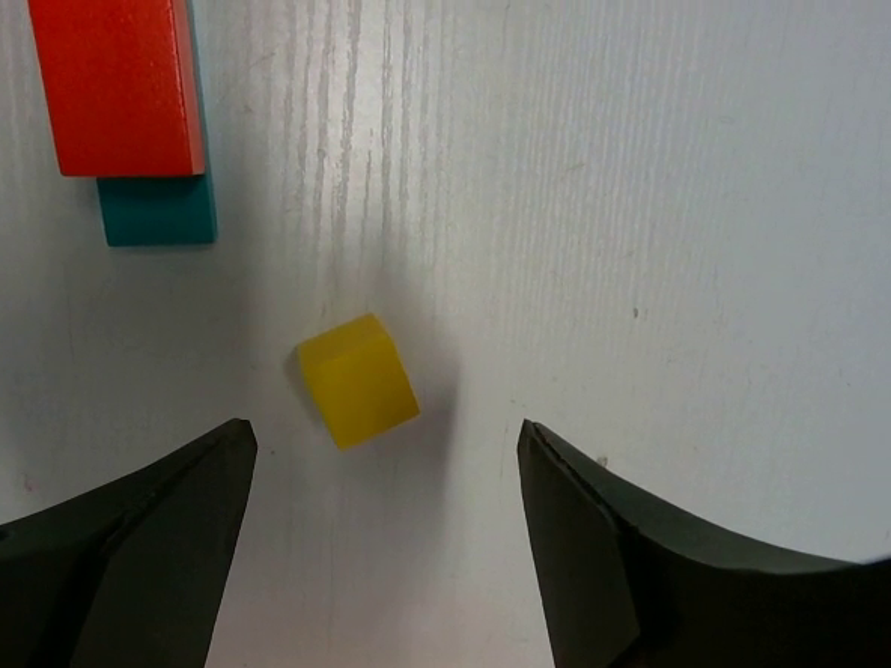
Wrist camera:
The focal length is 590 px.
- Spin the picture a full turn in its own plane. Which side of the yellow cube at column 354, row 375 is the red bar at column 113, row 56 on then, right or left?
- left
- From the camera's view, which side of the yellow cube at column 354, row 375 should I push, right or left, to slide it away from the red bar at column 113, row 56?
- left
